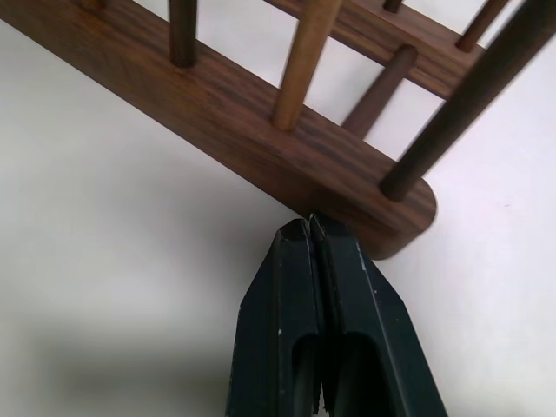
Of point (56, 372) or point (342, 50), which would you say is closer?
point (56, 372)

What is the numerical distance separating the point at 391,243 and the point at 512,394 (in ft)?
0.168

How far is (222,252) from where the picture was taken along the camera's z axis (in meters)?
0.097

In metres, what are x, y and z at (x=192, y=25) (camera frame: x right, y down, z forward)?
(-0.023, -0.052, 0.097)

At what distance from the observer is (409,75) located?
170 mm

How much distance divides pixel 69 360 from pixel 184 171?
0.058m

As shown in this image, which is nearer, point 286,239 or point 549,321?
point 286,239

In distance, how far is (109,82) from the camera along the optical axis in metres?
0.117

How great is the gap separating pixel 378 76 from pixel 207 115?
0.095 meters

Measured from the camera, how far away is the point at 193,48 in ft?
0.329

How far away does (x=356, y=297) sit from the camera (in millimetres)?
61

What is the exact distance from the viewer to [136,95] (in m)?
0.114

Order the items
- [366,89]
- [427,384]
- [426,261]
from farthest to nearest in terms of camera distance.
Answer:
[366,89] > [426,261] > [427,384]

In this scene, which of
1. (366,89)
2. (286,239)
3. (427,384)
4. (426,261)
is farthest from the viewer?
(366,89)

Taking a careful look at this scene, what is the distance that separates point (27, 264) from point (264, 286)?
65mm

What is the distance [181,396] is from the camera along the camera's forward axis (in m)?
0.080

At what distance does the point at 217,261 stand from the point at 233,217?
14mm

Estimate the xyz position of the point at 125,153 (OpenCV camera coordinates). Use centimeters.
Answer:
(-4.6, -1.7, 10.7)

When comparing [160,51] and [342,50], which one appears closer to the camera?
[160,51]

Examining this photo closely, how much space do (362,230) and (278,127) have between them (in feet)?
0.127

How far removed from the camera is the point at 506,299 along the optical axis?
10.8cm

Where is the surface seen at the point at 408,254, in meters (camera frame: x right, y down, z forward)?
(0.041, 0.014, 0.105)

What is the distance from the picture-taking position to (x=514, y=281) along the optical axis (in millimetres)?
112
